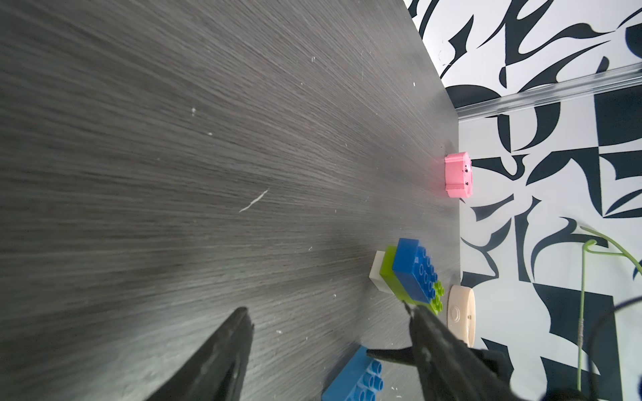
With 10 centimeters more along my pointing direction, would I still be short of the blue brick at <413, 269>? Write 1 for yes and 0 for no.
0
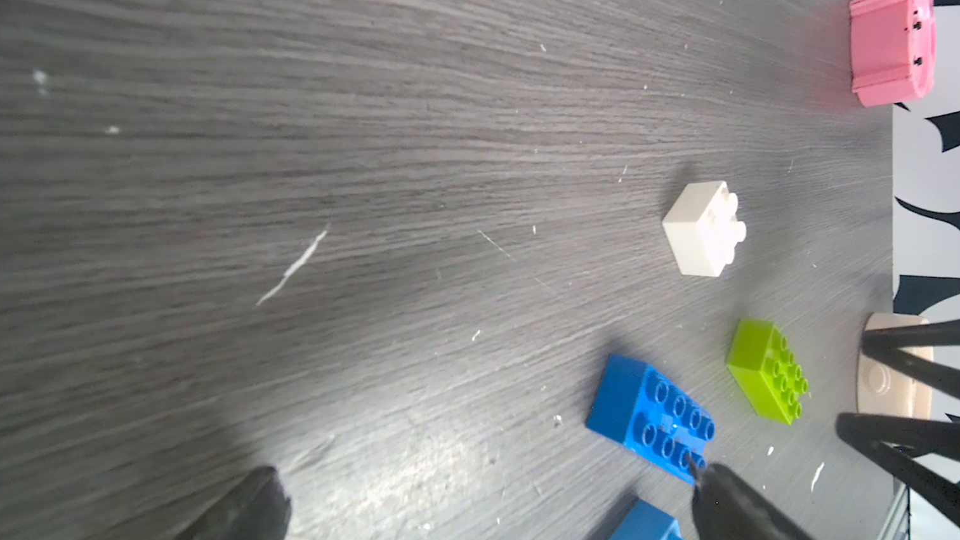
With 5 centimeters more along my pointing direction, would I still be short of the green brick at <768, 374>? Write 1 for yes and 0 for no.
1
